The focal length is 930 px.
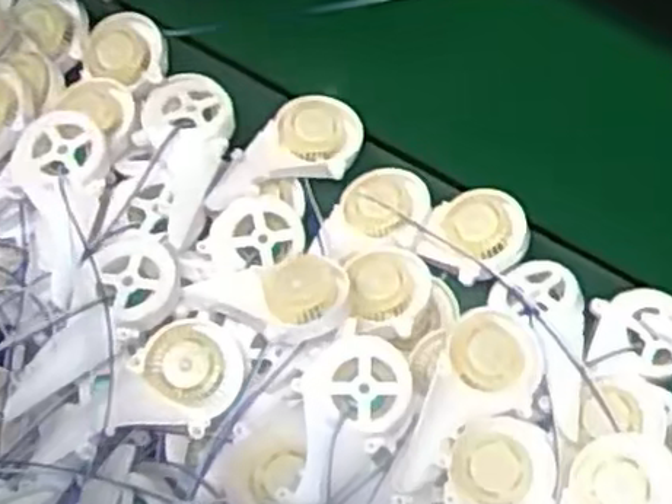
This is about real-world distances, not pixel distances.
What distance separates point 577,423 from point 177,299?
18.5 centimetres

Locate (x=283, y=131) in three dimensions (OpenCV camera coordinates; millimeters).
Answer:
(-27, -62, 478)

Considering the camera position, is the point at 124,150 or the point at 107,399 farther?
the point at 124,150

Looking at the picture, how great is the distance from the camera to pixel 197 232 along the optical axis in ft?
1.468

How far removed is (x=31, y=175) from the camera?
44.1 centimetres

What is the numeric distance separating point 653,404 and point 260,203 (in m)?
0.205

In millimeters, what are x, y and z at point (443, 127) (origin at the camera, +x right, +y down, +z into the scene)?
(62, -71, 531)

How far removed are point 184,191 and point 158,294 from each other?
6.0 cm

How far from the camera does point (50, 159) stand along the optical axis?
1.447 feet

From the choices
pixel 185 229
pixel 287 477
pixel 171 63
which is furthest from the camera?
pixel 171 63

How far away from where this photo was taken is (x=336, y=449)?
14.98 inches

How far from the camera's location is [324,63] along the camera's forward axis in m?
0.528

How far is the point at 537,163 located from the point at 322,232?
0.478 ft

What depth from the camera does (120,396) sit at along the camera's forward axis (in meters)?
0.399

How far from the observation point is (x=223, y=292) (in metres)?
0.424

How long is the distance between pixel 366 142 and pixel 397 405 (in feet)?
0.537

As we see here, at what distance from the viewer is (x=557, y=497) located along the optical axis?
38.0cm

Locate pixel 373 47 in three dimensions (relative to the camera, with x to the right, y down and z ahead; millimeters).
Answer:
(22, -117, 530)

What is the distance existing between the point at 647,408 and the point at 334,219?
0.173 m

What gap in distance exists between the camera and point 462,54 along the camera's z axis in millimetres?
530

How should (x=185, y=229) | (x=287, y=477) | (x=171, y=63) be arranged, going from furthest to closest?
(x=171, y=63) > (x=185, y=229) > (x=287, y=477)

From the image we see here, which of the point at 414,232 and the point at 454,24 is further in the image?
the point at 454,24

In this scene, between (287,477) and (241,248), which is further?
(241,248)
